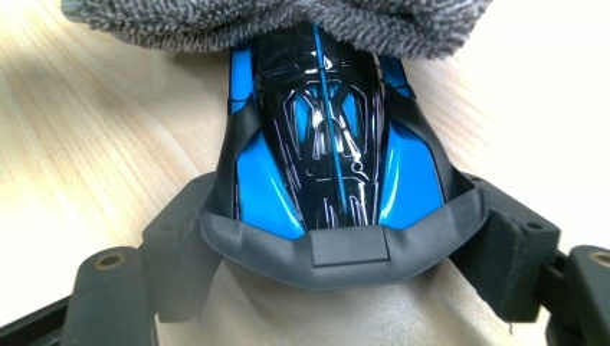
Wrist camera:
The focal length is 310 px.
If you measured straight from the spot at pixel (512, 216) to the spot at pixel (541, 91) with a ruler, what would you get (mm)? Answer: ~102 millimeters
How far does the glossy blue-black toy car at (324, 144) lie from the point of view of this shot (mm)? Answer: ~75 millimeters
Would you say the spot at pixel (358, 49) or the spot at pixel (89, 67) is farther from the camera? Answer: the spot at pixel (89, 67)
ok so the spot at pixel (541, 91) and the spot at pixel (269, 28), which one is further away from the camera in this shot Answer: the spot at pixel (541, 91)
